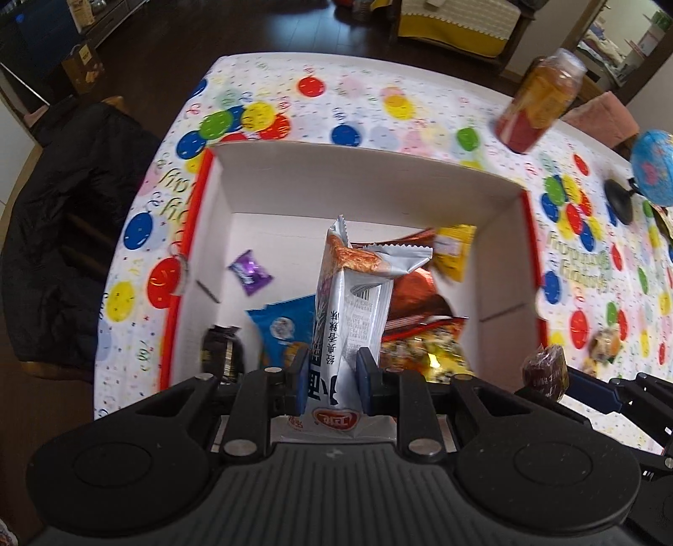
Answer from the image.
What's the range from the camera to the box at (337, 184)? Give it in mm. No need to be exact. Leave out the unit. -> 270
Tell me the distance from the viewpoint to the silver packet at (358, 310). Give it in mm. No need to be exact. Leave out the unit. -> 140
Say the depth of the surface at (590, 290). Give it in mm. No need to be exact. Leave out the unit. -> 343
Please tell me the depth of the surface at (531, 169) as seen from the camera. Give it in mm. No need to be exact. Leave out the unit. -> 392
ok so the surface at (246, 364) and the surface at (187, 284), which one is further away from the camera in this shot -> surface at (246, 364)
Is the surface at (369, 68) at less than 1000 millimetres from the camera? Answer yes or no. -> yes
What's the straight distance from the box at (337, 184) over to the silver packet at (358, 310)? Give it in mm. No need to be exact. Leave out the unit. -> 163
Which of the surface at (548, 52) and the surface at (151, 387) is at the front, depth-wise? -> surface at (151, 387)
